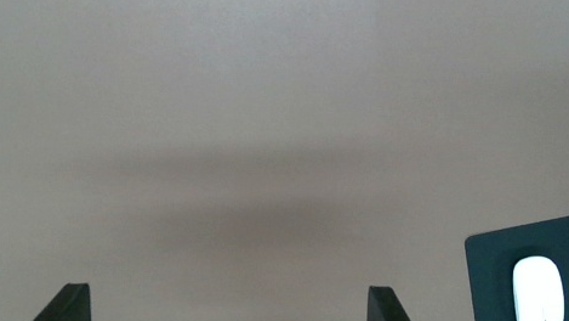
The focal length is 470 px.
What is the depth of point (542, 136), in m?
0.57
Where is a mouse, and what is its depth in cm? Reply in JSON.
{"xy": [538, 297], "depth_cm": 57.8}
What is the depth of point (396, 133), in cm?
56.8
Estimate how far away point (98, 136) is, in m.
0.57
